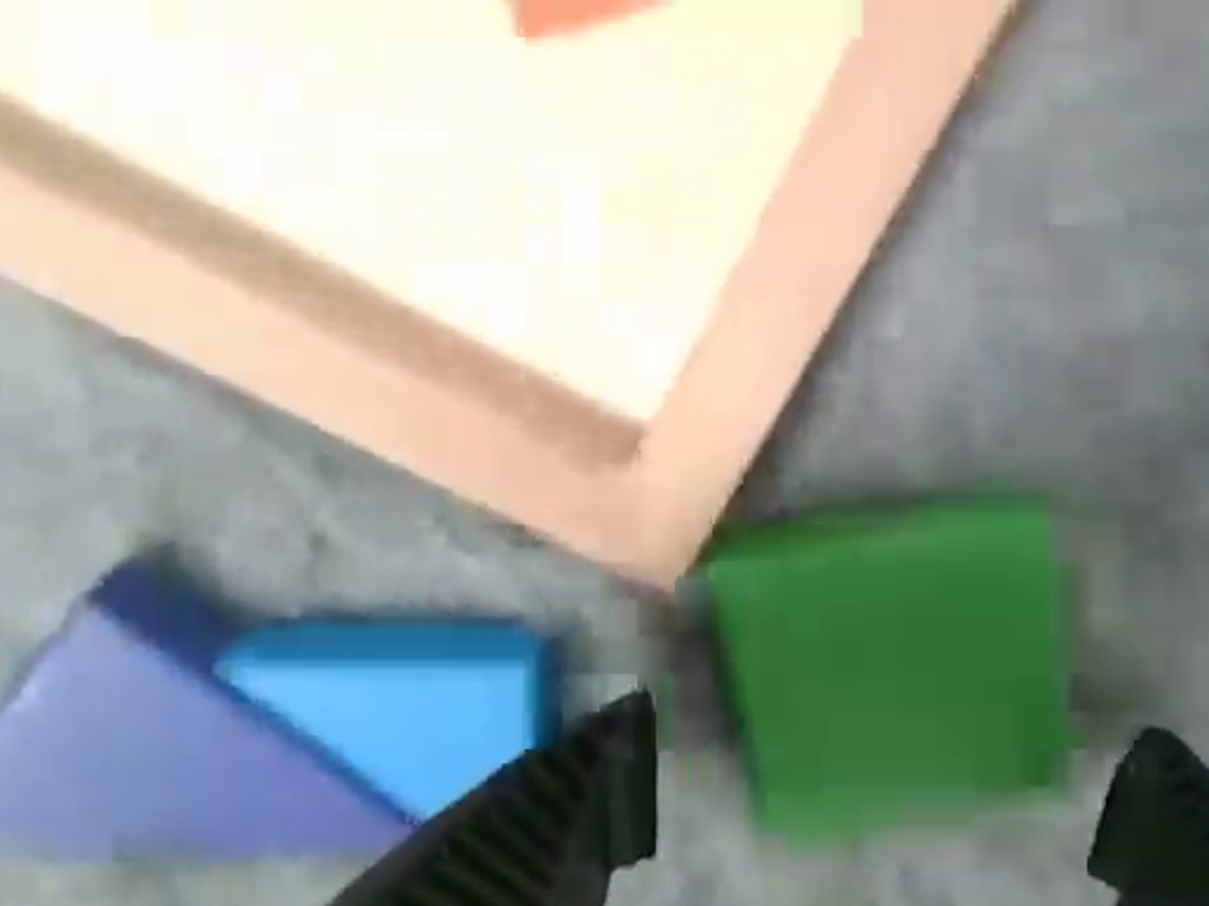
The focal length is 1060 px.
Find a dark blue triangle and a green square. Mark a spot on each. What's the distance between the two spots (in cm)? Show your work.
Dark blue triangle: pixel (139, 750), depth: about 11.6 cm
Green square: pixel (898, 654), depth: about 10.5 cm
Offset across the image: about 8.1 cm
Depth offset = 11.6 - 10.5 = 1.1 cm
Straight-line distance = sqrt(offset across the image^2 + depth offset^2) = sqrt(8.1^2 + 1.1^2) = 8.2 cm
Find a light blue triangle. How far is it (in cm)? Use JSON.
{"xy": [397, 703], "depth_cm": 11.4}
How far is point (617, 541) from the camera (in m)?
0.103
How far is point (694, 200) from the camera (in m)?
0.097
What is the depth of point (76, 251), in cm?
9.3
